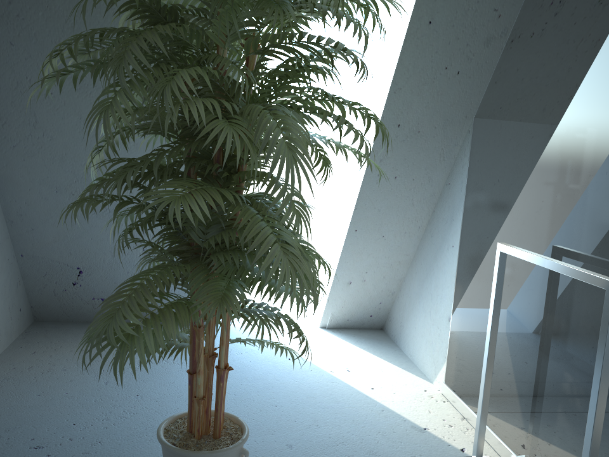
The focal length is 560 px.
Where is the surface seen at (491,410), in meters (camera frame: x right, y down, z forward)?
(0.78, 0.75, 2.35)

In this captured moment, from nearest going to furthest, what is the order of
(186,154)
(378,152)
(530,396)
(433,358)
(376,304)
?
(186,154), (530,396), (378,152), (433,358), (376,304)

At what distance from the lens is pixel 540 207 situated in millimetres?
2074

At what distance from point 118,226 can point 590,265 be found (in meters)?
1.52

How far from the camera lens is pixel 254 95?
161 centimetres

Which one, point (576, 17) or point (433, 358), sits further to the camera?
point (433, 358)

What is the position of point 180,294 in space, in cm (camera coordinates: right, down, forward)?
(-75, 39, 338)

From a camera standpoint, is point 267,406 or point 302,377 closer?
point 267,406

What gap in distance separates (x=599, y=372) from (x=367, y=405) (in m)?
1.27

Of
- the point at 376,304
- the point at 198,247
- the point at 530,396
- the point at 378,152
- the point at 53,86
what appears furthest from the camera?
the point at 376,304

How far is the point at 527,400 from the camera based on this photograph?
6.89 ft

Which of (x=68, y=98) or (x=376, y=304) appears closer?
(x=68, y=98)

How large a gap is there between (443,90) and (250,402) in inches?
65.3

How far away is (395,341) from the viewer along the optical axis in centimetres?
355

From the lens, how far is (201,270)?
1.54 meters

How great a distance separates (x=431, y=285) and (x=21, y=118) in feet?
7.07

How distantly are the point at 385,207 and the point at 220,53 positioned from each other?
1.64 metres

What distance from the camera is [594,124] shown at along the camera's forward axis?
5.93 ft

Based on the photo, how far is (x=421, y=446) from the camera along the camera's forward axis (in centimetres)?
229

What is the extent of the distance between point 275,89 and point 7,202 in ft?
6.01

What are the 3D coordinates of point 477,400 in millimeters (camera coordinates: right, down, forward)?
(756, 751, 2473)

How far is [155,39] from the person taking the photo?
135cm

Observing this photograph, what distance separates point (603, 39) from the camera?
1782mm
